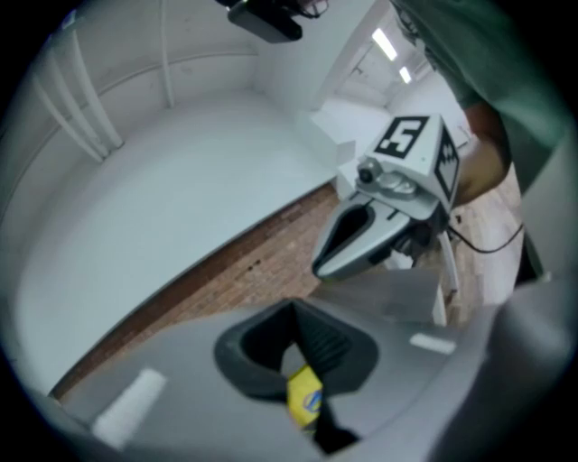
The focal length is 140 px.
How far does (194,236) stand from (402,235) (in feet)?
2.46

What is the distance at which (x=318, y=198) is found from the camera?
1041 millimetres

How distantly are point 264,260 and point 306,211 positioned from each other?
45.4 centimetres

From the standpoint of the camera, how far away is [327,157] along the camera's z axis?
102.6 centimetres

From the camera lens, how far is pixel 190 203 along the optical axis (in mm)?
606

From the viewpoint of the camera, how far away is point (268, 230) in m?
0.84

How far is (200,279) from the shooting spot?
25.66 inches

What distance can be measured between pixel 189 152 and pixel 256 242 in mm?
700

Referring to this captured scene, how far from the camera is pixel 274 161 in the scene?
840mm

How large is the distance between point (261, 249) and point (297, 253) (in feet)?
0.78

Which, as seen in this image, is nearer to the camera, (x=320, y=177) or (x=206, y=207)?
(x=206, y=207)

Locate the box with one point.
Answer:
(306, 398)

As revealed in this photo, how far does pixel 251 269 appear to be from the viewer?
764 mm

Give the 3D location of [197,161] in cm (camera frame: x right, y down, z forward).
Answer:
(-54.7, -41.2, 65.8)

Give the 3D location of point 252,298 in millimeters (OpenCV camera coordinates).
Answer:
(-222, 384, 731)

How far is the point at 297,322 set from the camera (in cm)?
9.7

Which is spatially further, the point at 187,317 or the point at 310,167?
the point at 310,167
